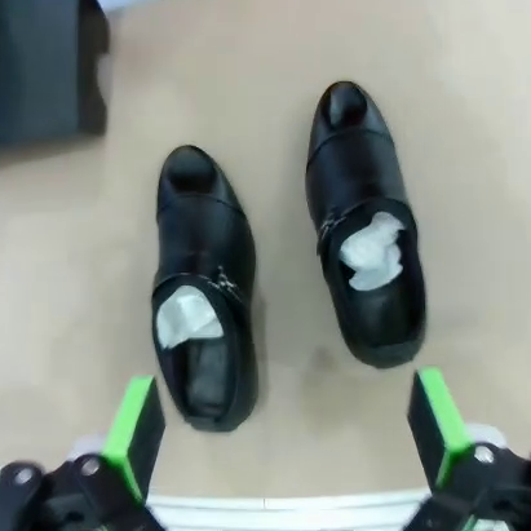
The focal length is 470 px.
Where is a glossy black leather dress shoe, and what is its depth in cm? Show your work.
Pixel: (352, 176)
Opposite edges: (318, 236), (411, 213)
Apparent span = sqrt((411 - 318)**2 + (236 - 213)**2) = 96 px
Physical span ~ 7.8 cm
Depth = focal length * physical span / apparent span = 470 * 7.8 / 96 = 38.2 cm
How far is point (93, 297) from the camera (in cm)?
47.2
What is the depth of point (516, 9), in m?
0.46
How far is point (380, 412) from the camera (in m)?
0.41
